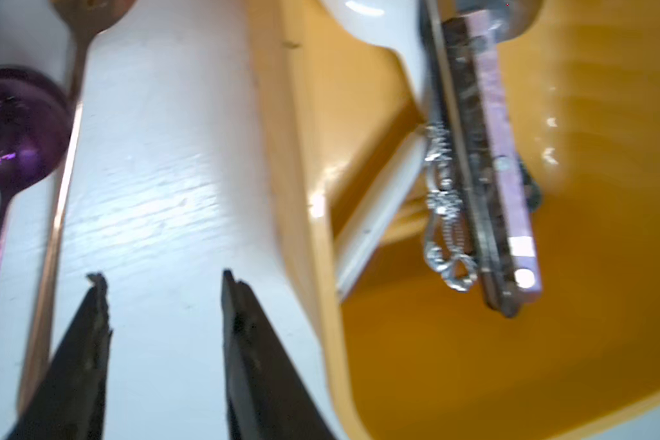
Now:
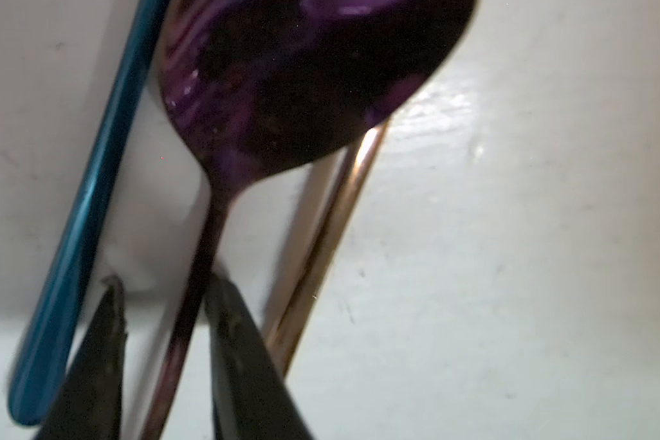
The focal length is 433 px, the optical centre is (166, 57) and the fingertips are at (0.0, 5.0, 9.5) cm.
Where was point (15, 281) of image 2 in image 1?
out of view
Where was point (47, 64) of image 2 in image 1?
out of view
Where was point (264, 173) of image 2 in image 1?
[26, 185]
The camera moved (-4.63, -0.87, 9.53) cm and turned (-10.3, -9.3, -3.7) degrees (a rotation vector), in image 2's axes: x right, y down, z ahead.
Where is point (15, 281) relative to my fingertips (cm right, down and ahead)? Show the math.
Same point in image 1: out of view, so can't triangulate
Estimated depth ≈ 9.2 cm
Right of the camera ≈ -3.2 cm
Down from the camera ≈ 4.4 cm
From the fingertips = (right, down, depth) − fingertips = (-3.2, 4.4, 9.2) − (0.0, 5.0, 9.5) = (-3.2, -0.6, -0.3) cm
Between the fingers? maybe
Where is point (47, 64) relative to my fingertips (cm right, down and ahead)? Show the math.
Same point in image 1: out of view, so can't triangulate
Estimated depth ≈ 7.6 cm
Right of the camera = (x − centre x) × depth / focal length = (47 − 166) × 7.6 / 433 = -2.1 cm
Down from the camera = (y − centre y) × depth / focal length = (64 − 57) × 7.6 / 433 = 0.1 cm
From the fingertips = (right, down, depth) − fingertips = (-2.1, 0.1, 7.6) − (0.0, 5.0, 9.5) = (-2.1, -4.9, -1.9) cm
Between the fingers? no
